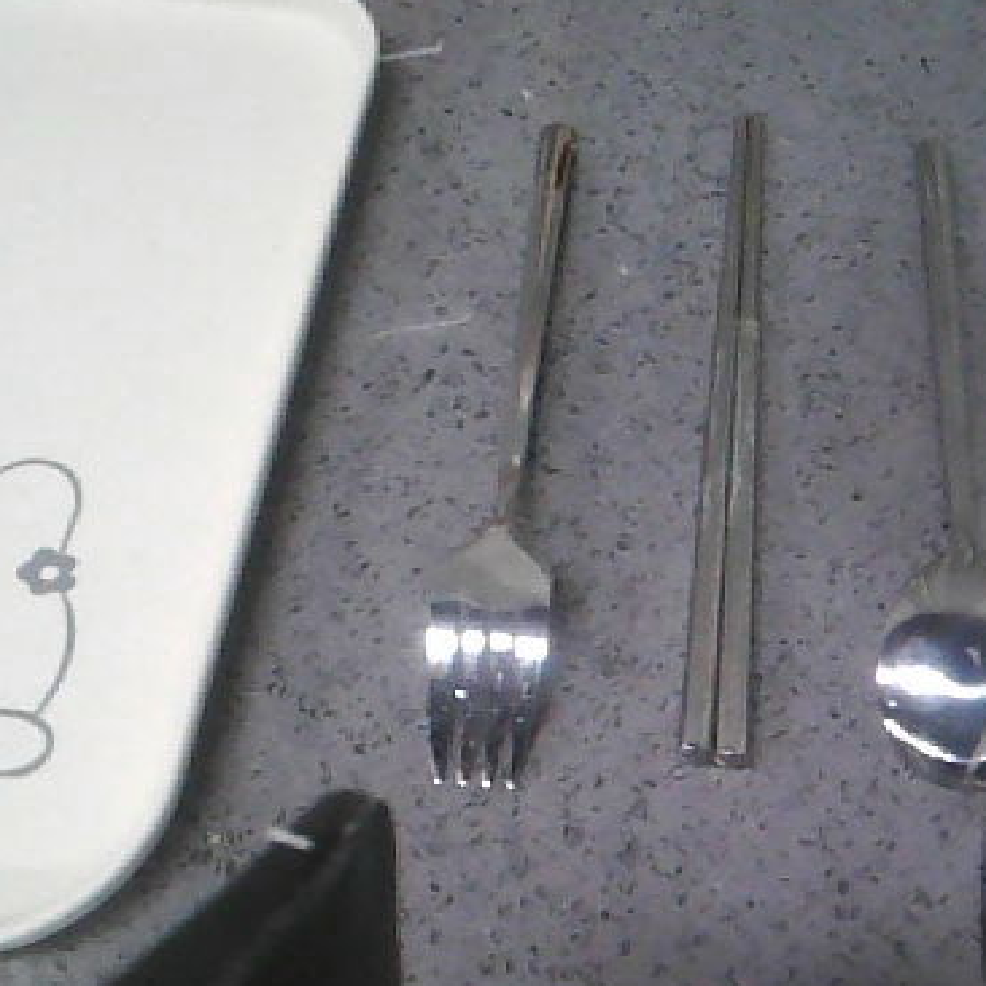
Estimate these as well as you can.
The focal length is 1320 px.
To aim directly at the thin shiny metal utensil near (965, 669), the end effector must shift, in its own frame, down.
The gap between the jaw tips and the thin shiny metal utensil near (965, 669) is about 6.6 in.
